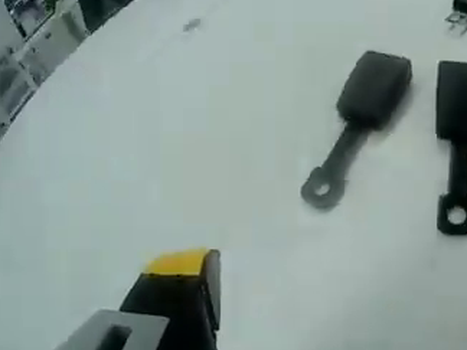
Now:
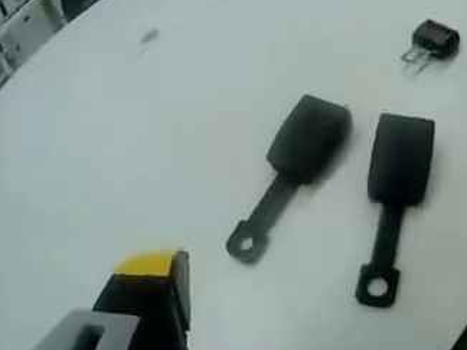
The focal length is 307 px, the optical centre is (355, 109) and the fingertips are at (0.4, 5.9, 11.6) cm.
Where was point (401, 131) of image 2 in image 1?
[460, 75]
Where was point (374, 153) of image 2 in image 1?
[438, 96]
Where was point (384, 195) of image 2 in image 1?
[452, 132]
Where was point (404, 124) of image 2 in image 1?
[462, 69]
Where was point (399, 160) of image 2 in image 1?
[461, 104]
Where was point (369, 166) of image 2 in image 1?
[435, 107]
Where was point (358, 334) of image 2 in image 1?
[443, 261]
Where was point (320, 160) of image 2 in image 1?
[387, 107]
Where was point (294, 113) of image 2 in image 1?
[359, 66]
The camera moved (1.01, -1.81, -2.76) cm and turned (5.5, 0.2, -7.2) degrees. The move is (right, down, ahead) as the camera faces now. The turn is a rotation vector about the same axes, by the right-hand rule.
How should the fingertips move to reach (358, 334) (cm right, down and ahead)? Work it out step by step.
Match in image 1: (443, 261)
Lens distortion: too large to triangulate
Depth ~ 16.1 cm
Right of the camera ~ 0.2 cm
Down from the camera ~ 14.8 cm
From the fingertips = (right, down, depth) - fingertips = (0.2, 14.8, 16.1) - (0.4, 5.9, 11.6) = (-0.2, 8.9, 4.5) cm
Between the fingers? no
